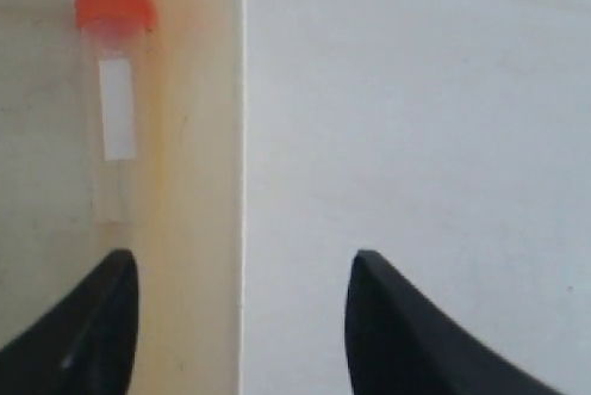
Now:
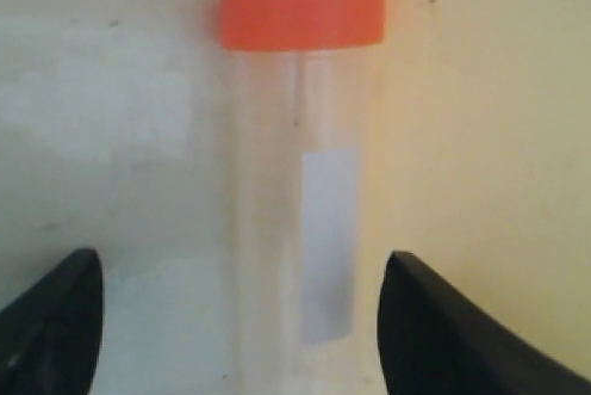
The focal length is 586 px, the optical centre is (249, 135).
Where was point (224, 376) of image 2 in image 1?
[96, 212]
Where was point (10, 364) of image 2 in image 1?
on the gripper
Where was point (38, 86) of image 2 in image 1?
[16, 63]
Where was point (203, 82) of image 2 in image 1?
[90, 65]
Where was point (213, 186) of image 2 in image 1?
[93, 113]
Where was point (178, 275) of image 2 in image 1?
[74, 154]
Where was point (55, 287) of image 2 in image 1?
on the gripper
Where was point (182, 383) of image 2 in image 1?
[74, 211]
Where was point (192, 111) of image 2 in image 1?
[84, 78]
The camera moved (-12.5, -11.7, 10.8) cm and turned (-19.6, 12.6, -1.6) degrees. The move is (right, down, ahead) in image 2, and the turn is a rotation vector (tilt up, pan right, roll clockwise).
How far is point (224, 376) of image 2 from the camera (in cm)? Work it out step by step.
In image 1: (96, 212)
Lens distortion: small
Without the rotation = (96, 212) rotated by (19.6, -12.6, 1.6) degrees = (-57, -1)
Disparity in y = -1 - 376 = -377 px
Pixels from centre = -1 - 135 = -136 px
Depth = (focal length * move down - pixels from centre * move ahead) / disparity = (586 * (-11.7) - (-136) * 10.8) / (-377) = (-6856.2 - (-1468.8)) / (-377) = -5387.4 / (-377) = 14.3 cm
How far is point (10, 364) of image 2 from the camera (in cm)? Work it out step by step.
In image 1: it moves with the camera, so can't triangulate
Estimated depth ≈ 7.5 cm
